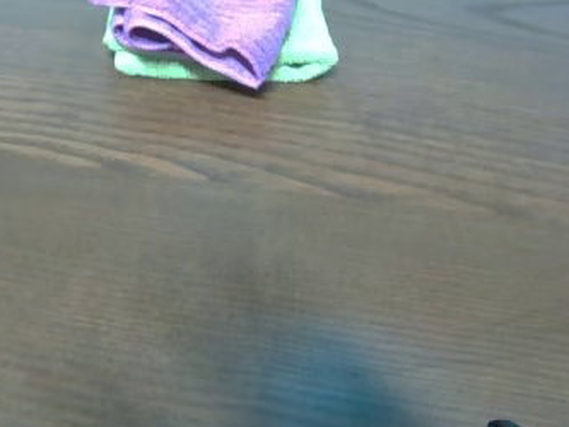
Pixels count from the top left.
Prompt: Which object, the surface at x=484, y=362 or the surface at x=265, y=132, has more distance to the camera?
Response: surface at x=265, y=132

Prompt: Which object, the surface at x=303, y=41 or the surface at x=24, y=359, has more distance to the camera?
Response: surface at x=303, y=41

Prompt: Which object, the surface at x=311, y=422 or the surface at x=489, y=282, has more distance to the camera?
Response: surface at x=489, y=282

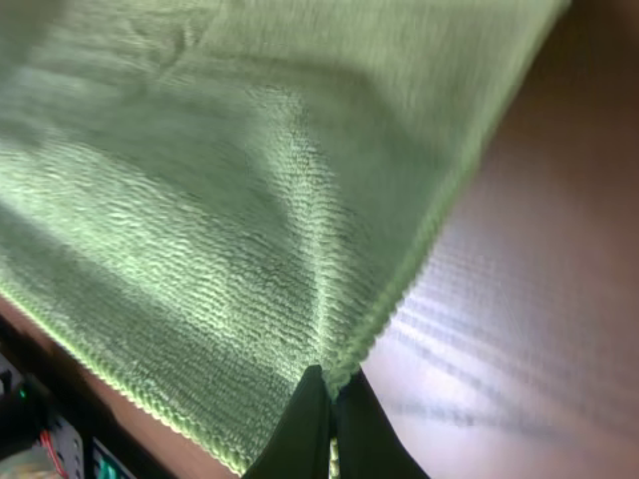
Prompt: Which object, the surface at x=502, y=185 or the surface at x=84, y=451, has more distance to the camera?
Response: surface at x=84, y=451

Prompt: Which object, the surface at x=341, y=373 or the surface at x=447, y=174, has more distance to the camera?
Response: surface at x=447, y=174

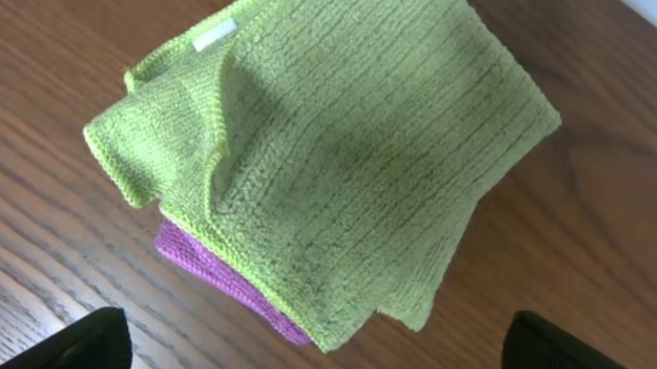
Prompt: Which object, the surface at x=17, y=230 or the surface at x=247, y=240, has more distance to the camera?
Response: surface at x=17, y=230

Prompt: Which object, the surface at x=284, y=279 or the surface at x=116, y=99, has more distance to the camera?
Response: surface at x=116, y=99

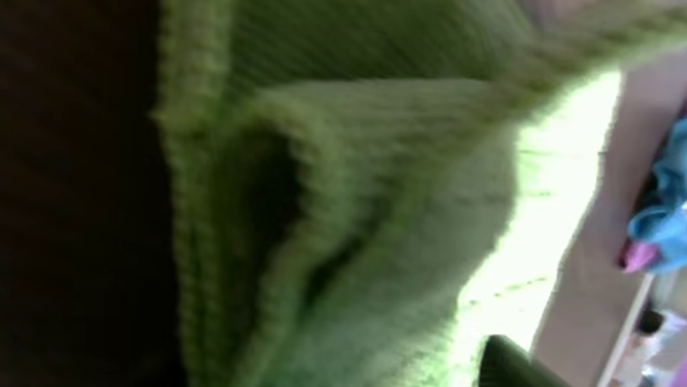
Prompt: Which object, the surface at x=599, y=267 or the surface at x=684, y=321, has more distance to the camera?
Response: surface at x=684, y=321

